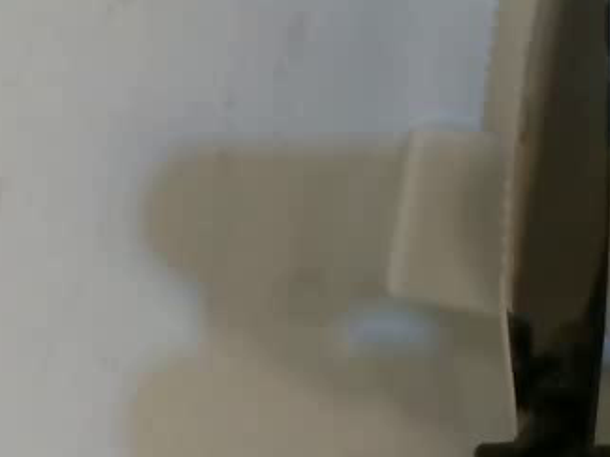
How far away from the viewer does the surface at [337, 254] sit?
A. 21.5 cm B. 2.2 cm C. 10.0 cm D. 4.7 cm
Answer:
A
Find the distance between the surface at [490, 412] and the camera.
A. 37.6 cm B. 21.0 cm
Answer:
B
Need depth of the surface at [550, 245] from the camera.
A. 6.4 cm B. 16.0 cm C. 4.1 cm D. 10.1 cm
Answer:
B
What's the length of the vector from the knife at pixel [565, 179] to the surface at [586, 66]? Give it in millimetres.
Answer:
16 mm
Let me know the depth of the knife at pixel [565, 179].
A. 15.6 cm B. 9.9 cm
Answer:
A
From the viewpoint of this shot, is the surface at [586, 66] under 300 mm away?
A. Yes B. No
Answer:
A
